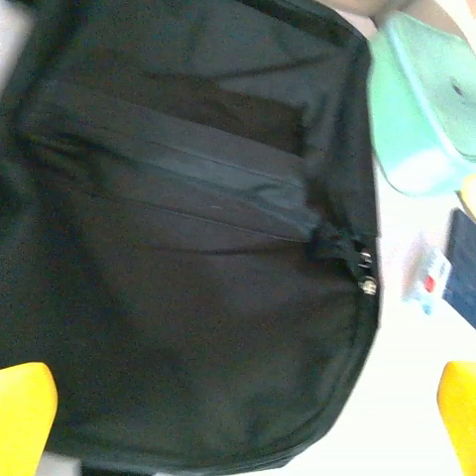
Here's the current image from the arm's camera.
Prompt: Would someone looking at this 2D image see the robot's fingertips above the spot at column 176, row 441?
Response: Yes

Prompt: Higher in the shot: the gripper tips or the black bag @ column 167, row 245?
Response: The black bag @ column 167, row 245

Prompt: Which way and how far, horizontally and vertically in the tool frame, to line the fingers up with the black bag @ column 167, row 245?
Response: Left 53 mm / down 51 mm

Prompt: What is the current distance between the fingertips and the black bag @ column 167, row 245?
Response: About 188 mm

